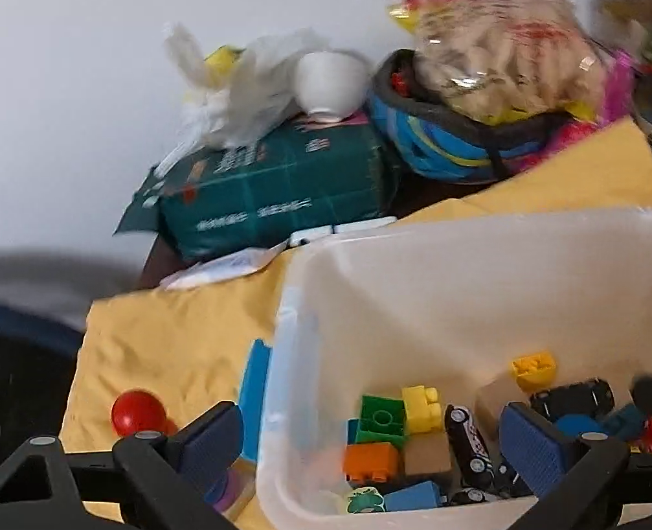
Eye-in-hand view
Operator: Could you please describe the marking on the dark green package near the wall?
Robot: White printed lettering
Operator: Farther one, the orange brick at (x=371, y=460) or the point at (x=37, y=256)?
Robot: point at (x=37, y=256)
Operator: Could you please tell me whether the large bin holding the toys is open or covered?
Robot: Open
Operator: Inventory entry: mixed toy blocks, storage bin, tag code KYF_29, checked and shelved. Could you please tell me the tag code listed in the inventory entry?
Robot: KYF_29
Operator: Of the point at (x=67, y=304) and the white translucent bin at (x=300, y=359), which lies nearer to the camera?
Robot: white translucent bin at (x=300, y=359)
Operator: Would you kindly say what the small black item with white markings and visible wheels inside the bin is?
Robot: It is a toy car.
